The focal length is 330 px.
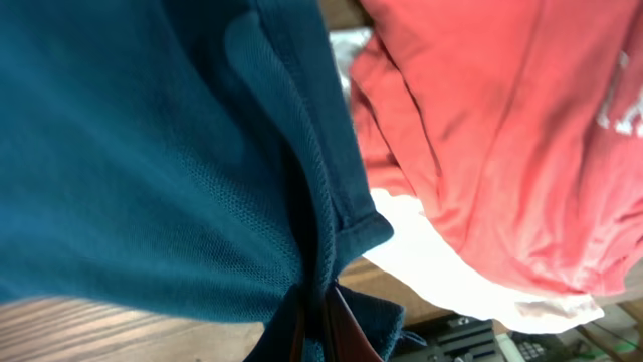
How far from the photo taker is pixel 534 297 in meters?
0.281

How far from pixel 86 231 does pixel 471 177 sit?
236 mm

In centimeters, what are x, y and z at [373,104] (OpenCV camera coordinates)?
(3.0, -4.1, 17.5)

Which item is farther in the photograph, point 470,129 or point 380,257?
point 380,257

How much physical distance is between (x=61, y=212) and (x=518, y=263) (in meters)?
0.322

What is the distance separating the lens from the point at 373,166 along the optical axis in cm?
20.0

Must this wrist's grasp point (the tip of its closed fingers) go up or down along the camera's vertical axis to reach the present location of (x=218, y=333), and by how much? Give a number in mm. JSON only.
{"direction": "down", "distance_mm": 104}

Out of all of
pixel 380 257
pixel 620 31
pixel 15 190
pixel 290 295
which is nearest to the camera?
pixel 290 295

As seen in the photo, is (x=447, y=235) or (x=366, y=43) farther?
(x=447, y=235)

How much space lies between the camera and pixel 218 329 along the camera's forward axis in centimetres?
29.1

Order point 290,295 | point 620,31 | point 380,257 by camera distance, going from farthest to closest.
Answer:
point 380,257 → point 620,31 → point 290,295

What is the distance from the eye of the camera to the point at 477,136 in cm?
19.5

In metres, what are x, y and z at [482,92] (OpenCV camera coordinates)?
(0.091, -0.049, 0.180)

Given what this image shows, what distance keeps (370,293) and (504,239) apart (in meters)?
0.114

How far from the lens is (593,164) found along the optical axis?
204 mm

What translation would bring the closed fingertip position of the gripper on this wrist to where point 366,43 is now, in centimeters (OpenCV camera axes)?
(2.5, -10.6, 7.6)

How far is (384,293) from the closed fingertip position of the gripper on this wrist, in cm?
20.3

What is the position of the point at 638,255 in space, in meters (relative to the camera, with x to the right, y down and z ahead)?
(0.269, 0.064, 0.272)

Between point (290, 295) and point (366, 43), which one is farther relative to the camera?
point (366, 43)

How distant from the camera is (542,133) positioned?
19.8 cm

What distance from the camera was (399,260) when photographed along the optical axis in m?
0.256

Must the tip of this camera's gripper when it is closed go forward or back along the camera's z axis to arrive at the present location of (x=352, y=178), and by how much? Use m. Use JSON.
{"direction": "forward", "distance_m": 0.030}

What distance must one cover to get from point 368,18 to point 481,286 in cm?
22.8

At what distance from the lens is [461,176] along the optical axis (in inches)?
8.18

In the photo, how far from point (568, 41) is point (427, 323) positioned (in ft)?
0.811

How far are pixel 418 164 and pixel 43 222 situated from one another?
0.225m

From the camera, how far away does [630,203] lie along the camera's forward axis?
233 mm
